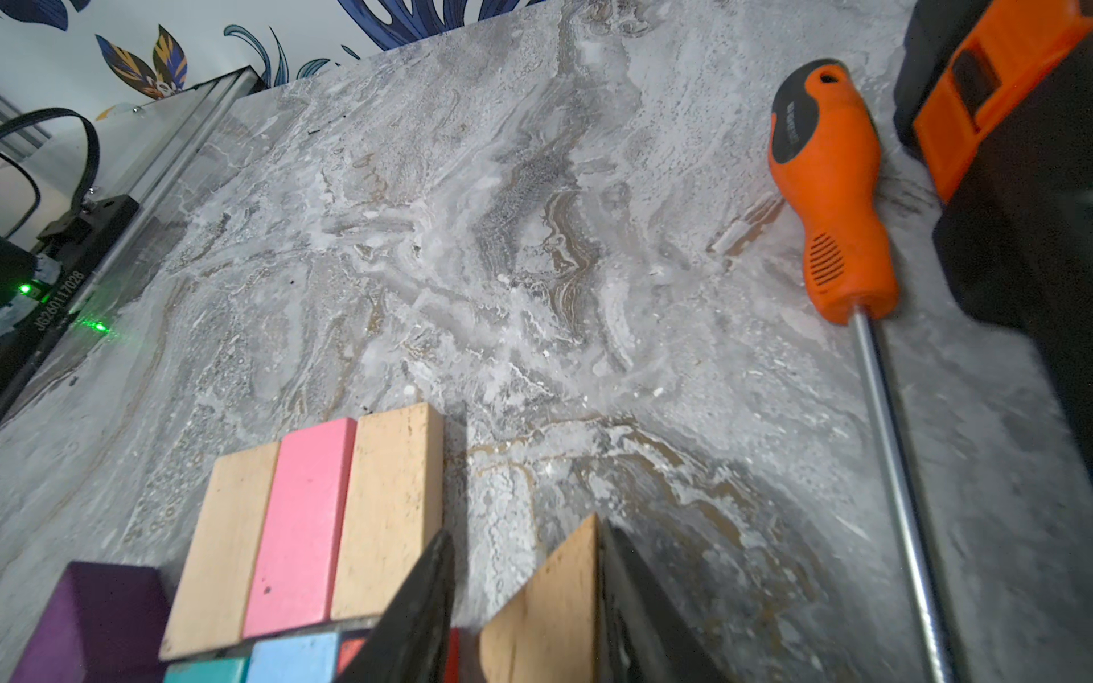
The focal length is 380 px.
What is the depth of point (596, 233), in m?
0.177
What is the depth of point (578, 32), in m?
0.281
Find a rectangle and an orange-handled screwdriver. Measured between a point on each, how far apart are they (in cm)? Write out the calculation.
Rectangle: at (396, 473), depth: about 12.5 cm
Orange-handled screwdriver: at (825, 145), depth: about 13.5 cm
Difference in the image plane: about 18.2 cm
Depth difference = 13.5 - 12.5 = 1.0 cm
Total distance = sqrt(difference in the image plane^2 + depth difference^2) = sqrt(18.2^2 + 1.0^2) = 18.2 cm
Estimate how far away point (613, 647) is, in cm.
8.4
